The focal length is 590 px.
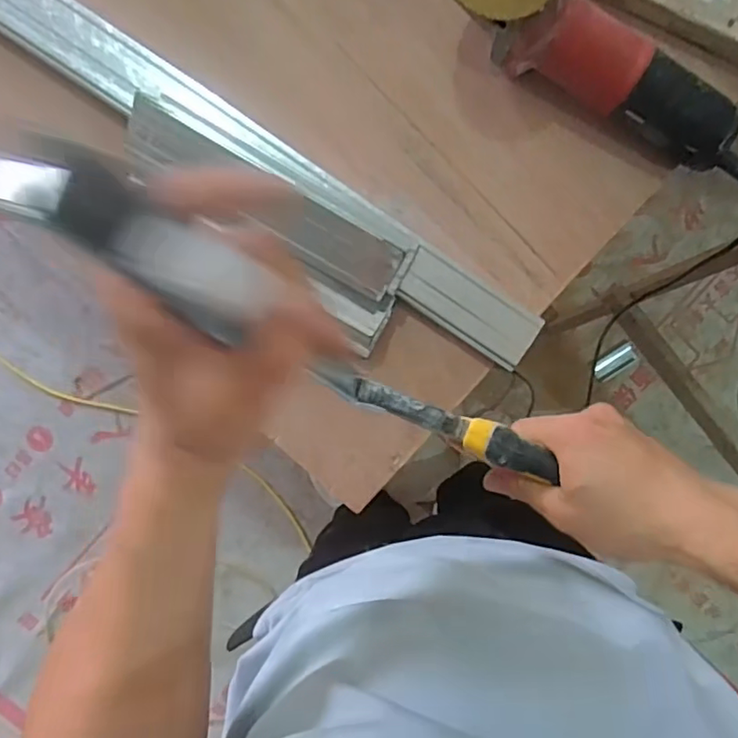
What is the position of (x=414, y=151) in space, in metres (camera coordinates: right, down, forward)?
(0.045, -0.181, 0.558)

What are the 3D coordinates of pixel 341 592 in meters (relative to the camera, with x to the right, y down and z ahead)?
(-0.017, 0.159, 0.394)

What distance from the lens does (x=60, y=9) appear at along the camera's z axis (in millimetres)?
548

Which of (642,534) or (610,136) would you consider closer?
(642,534)

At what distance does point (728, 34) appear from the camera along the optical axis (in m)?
0.52

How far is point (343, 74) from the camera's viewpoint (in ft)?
1.83

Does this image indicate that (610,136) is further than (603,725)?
Yes

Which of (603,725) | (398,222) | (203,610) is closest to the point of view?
(603,725)

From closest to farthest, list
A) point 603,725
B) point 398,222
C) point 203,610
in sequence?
1. point 603,725
2. point 203,610
3. point 398,222

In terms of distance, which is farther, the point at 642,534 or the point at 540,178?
the point at 540,178

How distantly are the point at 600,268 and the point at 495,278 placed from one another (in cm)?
80.1

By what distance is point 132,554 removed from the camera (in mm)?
274

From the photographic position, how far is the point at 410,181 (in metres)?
0.56

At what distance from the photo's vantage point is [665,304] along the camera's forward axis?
1.25 metres

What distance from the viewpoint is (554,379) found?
1.25m

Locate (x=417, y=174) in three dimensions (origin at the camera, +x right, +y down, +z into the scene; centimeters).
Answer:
(4.7, -16.2, 55.6)

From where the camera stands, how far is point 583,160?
54.1 centimetres

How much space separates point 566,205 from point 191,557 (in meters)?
0.44

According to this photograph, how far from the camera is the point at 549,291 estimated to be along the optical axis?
0.55 m

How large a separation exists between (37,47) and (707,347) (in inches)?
49.26

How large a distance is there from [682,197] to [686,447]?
518 millimetres

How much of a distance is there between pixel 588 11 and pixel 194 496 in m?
0.45

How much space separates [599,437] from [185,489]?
0.718 feet
